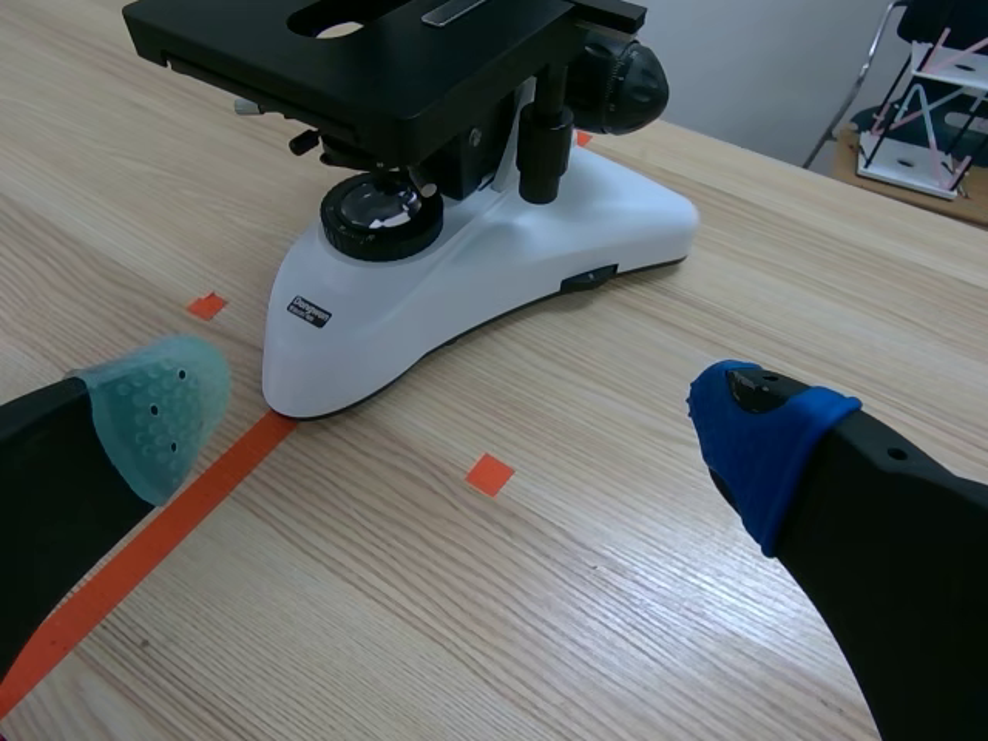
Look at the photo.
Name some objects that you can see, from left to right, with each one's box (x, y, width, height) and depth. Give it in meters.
1. orange tape strip: [0, 412, 296, 307], 0.263 m
2. white and black microscope: [124, 0, 574, 418], 0.344 m
3. orange tape square: [188, 292, 39, 29], 0.381 m
4. orange tape square: [466, 454, 50, 45], 0.320 m

